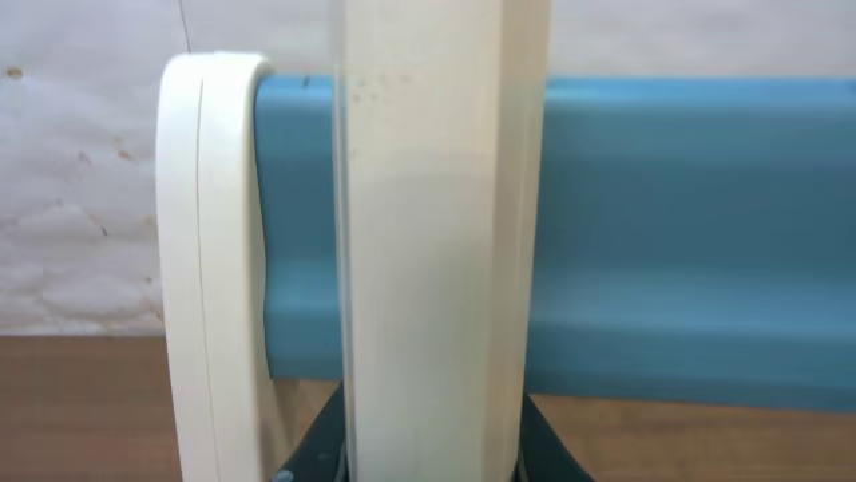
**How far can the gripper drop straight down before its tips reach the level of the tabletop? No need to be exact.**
The tips are 21 centimetres up.

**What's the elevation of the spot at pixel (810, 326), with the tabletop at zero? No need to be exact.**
It's 23 centimetres up.

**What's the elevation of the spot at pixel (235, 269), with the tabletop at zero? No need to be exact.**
It's 24 centimetres up.

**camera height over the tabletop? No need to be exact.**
The camera is at 29 centimetres.

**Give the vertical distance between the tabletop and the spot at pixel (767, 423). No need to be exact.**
It's 0 centimetres up.

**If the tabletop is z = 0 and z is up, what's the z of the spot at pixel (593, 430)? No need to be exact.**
It's 0 centimetres up.

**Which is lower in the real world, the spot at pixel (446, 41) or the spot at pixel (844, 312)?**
The spot at pixel (844, 312) is lower.

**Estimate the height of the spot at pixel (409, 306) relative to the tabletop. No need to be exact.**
It's 26 centimetres up.

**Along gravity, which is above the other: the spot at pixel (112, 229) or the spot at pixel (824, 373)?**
It's the spot at pixel (824, 373).

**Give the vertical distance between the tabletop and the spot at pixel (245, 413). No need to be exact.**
Its height is 21 centimetres.

